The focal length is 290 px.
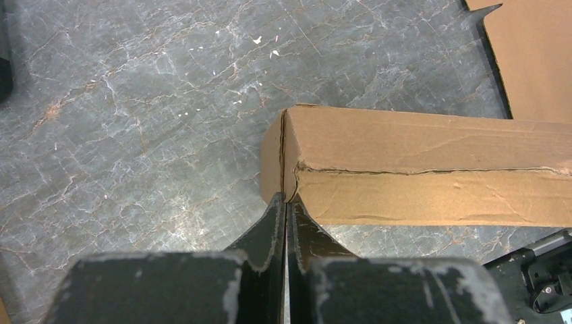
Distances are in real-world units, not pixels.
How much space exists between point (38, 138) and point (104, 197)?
0.293ft

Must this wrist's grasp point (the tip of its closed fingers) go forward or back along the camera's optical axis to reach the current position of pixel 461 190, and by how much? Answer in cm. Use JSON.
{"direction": "forward", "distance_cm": 3.5}

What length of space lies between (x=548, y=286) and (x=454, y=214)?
1.050 feet

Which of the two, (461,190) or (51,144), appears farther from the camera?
(51,144)

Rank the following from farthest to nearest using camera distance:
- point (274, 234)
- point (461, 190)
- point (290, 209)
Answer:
point (461, 190) → point (290, 209) → point (274, 234)

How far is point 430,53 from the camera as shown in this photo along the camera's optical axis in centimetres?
37.2

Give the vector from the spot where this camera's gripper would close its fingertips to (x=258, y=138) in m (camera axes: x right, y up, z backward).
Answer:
(-0.035, 0.047, -0.184)

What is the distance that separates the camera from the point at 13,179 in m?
0.29

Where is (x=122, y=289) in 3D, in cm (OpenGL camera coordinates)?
(-1.9, -1.4, -3.2)

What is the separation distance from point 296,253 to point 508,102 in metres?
0.42

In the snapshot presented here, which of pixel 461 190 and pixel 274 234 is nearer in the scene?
pixel 274 234

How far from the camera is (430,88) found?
37.0 centimetres

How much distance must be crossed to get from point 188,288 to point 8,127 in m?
0.38

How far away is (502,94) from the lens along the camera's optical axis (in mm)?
386

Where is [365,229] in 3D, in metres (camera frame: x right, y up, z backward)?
(0.089, -0.080, -0.347)

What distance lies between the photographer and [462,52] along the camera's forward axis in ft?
1.25

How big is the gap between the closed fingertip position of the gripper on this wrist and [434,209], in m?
0.10

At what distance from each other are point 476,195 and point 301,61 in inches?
9.35

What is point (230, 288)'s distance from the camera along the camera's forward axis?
0.03m

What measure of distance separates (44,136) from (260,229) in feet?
1.06

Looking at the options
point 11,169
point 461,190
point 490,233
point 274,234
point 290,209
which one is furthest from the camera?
point 490,233

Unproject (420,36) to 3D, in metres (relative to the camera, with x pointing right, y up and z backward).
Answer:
(0.167, 0.163, -0.372)

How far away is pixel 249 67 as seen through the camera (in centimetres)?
33.5

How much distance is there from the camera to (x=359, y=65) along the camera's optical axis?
356 millimetres

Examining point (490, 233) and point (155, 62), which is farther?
point (490, 233)

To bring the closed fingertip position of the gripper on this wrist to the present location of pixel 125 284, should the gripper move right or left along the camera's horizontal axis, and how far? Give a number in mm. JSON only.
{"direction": "left", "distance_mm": 16}

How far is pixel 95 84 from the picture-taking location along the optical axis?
30.9 centimetres
